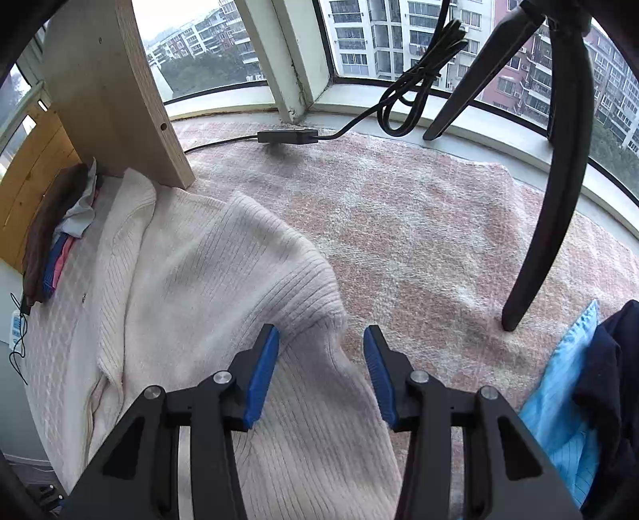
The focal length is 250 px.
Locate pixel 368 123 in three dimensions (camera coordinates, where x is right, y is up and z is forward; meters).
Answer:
(0.047, 0.139, 0.205)

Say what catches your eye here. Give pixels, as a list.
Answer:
- wooden panel (116, 92)
- ring-light stand leg (554, 216)

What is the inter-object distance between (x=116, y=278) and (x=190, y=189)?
11.9 centimetres

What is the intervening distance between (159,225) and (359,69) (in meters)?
0.259

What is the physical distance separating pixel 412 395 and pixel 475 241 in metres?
0.118

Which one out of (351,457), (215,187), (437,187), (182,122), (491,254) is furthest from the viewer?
(182,122)

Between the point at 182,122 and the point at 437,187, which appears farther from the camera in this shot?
the point at 182,122

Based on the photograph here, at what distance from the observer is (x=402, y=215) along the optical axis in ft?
0.526

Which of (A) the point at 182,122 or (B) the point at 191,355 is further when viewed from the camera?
(A) the point at 182,122

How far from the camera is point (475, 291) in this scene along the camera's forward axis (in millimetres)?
130

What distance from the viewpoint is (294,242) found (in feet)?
0.489

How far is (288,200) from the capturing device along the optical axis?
186 mm

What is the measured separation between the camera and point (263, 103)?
238 mm

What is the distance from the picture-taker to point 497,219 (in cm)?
14.1

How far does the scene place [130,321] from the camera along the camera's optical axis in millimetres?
175

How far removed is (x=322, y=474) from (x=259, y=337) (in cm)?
9.0

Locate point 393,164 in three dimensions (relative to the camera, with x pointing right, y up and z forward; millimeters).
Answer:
(59, 83, 180)

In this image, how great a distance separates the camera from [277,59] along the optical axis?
6.45 inches
